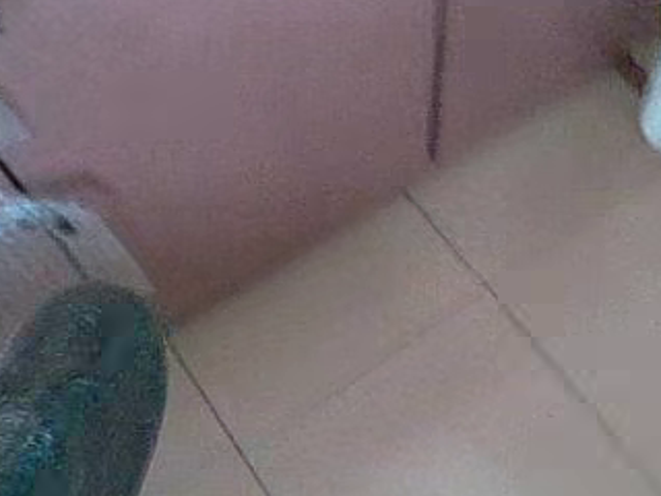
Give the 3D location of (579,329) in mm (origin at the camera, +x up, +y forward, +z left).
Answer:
(-83, 833, -253)

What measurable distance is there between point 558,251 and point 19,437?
0.847m

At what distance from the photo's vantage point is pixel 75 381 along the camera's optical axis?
77 mm

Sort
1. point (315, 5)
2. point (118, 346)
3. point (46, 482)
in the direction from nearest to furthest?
point (46, 482)
point (118, 346)
point (315, 5)

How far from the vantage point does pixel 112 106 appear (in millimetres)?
547

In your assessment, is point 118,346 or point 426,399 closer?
point 118,346

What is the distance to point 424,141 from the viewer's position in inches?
32.99

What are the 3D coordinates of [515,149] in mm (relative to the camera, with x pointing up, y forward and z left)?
(109, 928, -206)

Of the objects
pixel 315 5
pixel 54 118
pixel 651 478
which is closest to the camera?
pixel 54 118

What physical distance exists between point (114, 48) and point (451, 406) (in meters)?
0.478

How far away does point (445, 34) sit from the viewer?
0.719 metres

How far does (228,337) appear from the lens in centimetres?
87.0

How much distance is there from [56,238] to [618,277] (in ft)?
1.820

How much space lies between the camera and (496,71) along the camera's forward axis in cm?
81.1

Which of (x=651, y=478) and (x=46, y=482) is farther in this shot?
(x=651, y=478)

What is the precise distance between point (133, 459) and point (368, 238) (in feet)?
2.673

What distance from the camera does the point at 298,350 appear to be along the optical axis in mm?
857

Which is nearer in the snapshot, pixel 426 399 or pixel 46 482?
pixel 46 482

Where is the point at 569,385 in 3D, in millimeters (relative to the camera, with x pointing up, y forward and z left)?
(-137, 810, -237)

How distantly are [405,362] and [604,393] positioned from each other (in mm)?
199

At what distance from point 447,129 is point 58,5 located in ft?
1.510

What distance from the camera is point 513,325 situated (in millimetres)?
843

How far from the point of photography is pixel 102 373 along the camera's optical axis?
8.1 cm
